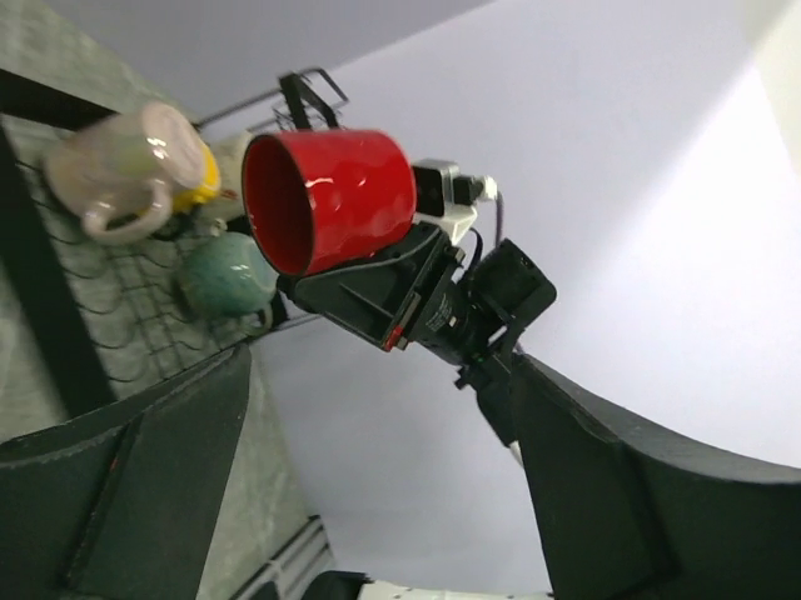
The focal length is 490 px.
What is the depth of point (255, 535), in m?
0.616
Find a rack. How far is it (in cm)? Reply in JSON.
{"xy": [113, 328], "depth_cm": 47.4}
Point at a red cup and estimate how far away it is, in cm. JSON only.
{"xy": [329, 196], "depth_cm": 28.2}
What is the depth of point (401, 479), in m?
0.781
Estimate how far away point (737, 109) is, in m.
0.730
